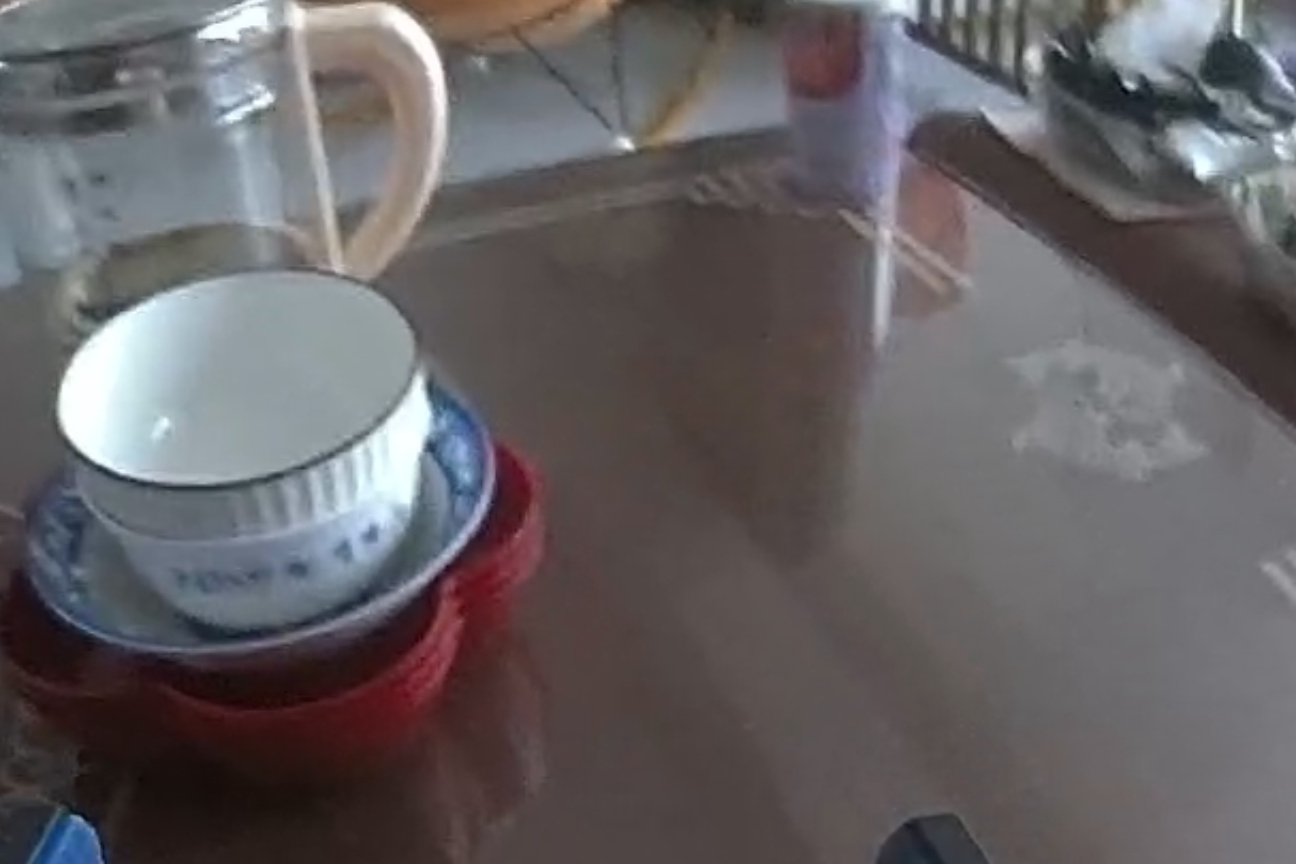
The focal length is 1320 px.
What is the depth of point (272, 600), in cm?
38.6
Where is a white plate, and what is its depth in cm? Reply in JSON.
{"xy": [80, 566], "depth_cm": 40.8}
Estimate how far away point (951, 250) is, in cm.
65.3
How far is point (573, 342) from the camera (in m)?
0.61
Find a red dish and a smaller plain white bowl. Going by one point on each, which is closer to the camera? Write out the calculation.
Red dish: at (317, 722), depth ≈ 35.9 cm
Smaller plain white bowl: at (246, 404), depth ≈ 40.9 cm
Compare the depths: 35.9 < 40.9
Closer to the camera: red dish
